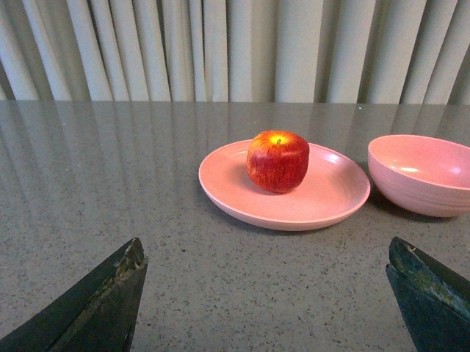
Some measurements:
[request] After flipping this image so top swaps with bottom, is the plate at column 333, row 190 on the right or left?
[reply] right
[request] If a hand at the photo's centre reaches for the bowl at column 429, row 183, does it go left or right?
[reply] right
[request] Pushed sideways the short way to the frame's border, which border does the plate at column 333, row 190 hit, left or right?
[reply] right
